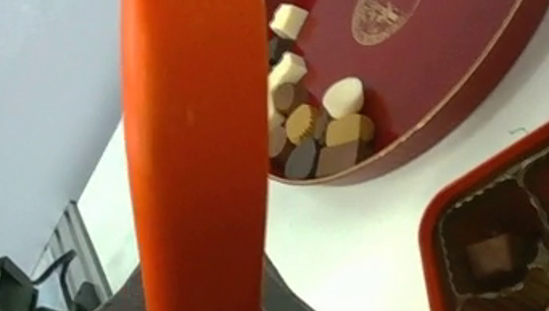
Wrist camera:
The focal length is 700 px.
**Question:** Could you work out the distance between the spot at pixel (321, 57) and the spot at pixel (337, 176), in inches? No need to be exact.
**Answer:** 6 inches

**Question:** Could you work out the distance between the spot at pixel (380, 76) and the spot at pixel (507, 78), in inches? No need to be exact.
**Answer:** 4 inches

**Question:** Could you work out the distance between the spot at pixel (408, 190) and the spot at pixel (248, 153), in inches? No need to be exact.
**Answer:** 14 inches

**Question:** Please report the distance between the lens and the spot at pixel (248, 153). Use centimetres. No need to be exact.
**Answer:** 6 centimetres

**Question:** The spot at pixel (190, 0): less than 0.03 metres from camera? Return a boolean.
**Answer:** False

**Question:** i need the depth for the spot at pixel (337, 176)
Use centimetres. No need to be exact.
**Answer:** 43 centimetres

